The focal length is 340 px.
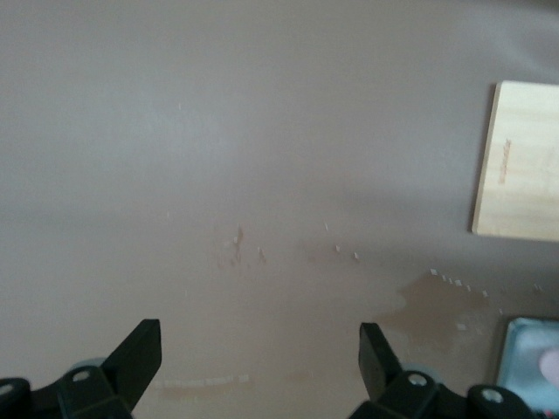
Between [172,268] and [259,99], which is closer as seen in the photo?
[259,99]

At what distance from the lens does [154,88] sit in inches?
20.86

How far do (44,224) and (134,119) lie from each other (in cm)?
23.5

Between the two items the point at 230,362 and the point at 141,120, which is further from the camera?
the point at 230,362

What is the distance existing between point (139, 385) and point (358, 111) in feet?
1.632

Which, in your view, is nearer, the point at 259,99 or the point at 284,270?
the point at 259,99

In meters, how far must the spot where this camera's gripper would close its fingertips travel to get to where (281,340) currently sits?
0.458

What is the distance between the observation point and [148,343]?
13.7 cm

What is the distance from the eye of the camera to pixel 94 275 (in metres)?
0.575

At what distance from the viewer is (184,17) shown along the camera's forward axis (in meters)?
0.515

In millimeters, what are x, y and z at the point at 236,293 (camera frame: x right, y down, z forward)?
(-79, 138, 580)

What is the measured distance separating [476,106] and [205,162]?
441 millimetres

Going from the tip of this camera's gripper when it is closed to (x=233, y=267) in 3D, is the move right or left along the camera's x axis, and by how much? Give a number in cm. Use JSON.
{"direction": "left", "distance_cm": 7.2}

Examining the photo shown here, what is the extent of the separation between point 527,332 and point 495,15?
505 mm

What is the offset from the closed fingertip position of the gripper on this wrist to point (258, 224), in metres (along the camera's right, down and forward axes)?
(-0.028, -0.043, 0.398)

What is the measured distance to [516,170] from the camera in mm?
537

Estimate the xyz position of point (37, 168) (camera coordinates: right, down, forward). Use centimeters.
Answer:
(-39.9, -7.4, 54.8)

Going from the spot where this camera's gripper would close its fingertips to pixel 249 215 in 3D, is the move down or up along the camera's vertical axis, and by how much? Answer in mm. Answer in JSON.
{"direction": "up", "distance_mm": 59}

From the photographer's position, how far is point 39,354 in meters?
0.596

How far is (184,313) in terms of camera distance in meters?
0.585

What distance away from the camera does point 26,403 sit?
0.319 ft

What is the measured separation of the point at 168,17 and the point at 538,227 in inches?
26.80

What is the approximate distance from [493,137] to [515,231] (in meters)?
0.161

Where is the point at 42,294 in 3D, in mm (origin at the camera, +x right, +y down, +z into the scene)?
(-414, 141, 579)

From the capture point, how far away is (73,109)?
53.4 centimetres
